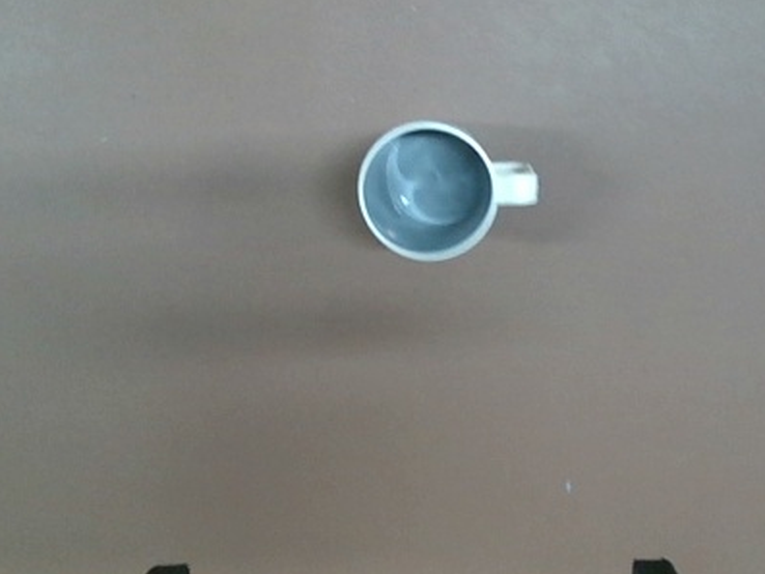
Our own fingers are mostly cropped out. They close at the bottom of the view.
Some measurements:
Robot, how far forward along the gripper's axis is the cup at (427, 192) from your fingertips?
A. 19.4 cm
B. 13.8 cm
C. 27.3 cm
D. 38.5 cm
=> D. 38.5 cm
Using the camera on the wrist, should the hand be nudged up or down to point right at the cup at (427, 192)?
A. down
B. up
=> B. up
